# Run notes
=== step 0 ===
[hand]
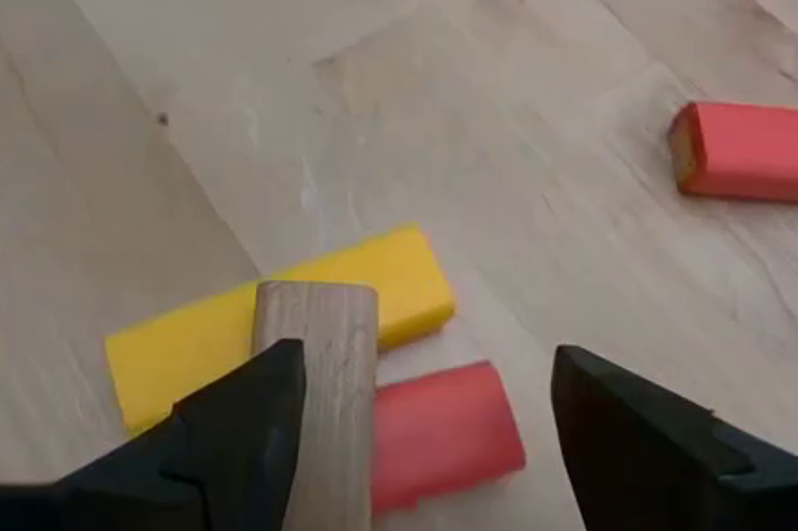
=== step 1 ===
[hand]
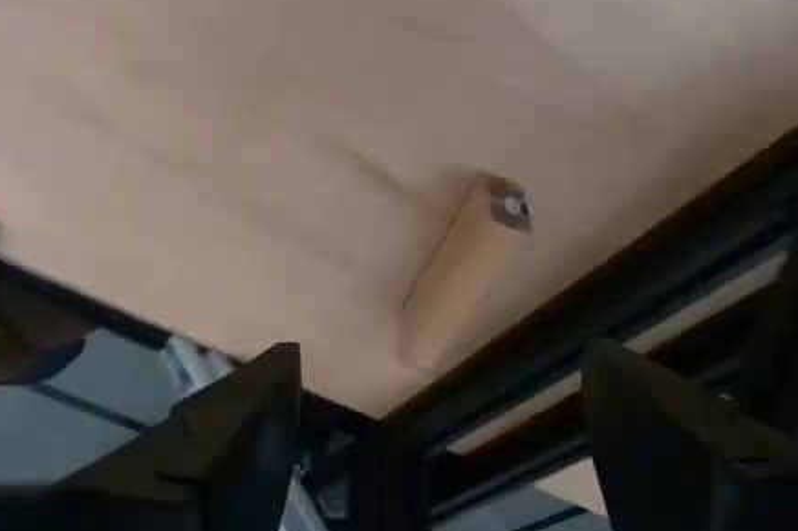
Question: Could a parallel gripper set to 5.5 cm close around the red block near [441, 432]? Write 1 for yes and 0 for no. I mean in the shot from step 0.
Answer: 1

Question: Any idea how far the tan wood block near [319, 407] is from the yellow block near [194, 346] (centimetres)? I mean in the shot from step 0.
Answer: 3.2

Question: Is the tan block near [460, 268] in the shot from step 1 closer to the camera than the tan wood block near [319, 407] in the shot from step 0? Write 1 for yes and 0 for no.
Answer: 0

